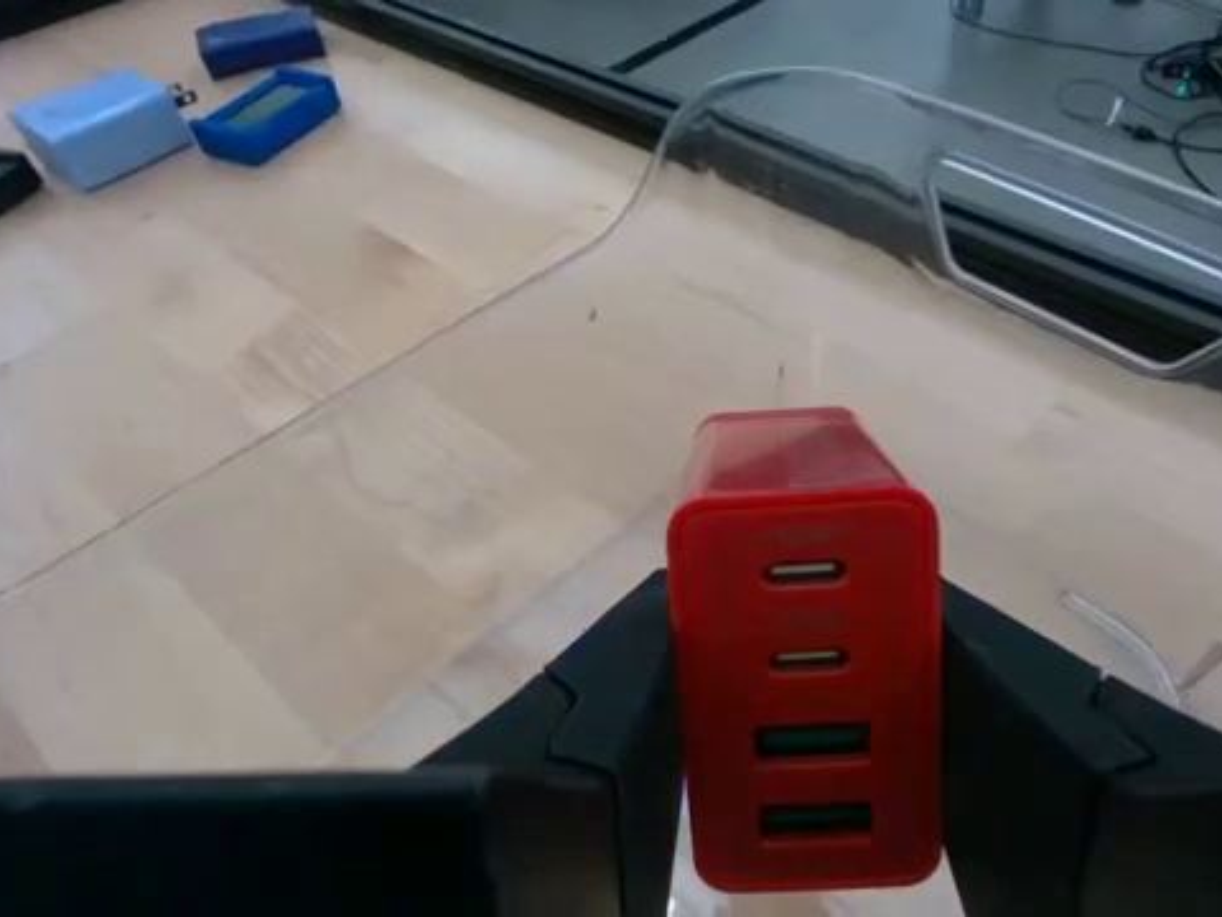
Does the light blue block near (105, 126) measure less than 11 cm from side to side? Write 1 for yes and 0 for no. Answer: 1
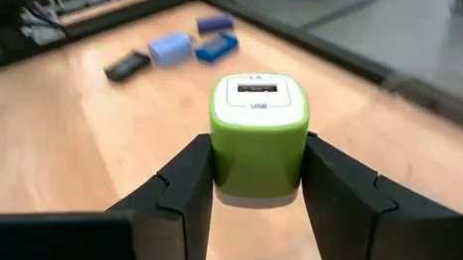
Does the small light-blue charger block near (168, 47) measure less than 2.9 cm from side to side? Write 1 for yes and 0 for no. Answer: 0
